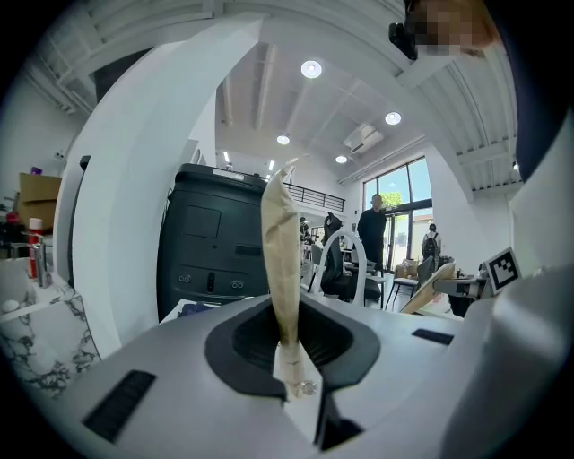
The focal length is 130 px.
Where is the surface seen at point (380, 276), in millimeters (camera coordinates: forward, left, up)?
(1673, -1345, -682)

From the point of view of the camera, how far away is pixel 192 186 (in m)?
0.500

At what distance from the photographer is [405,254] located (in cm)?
389.1

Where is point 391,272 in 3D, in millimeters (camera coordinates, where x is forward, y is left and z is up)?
(4245, -3913, -1610)

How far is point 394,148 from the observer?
3.758 m

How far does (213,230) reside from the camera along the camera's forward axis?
525mm

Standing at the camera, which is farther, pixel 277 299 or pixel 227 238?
pixel 227 238

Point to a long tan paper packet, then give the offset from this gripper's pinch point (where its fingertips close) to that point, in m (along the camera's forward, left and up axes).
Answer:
(280, 252), offset (-0.032, 0.012, 0.040)

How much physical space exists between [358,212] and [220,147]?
6970mm

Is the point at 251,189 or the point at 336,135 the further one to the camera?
the point at 336,135

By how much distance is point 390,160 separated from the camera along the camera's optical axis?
4.247 metres

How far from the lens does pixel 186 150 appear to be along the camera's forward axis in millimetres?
1356

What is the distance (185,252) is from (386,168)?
6.574 metres

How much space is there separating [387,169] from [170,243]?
6.715 meters

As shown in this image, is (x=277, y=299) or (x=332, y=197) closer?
(x=277, y=299)

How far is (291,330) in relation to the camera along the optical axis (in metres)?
0.085

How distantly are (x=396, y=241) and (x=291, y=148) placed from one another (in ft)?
19.311

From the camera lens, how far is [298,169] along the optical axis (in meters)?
6.112
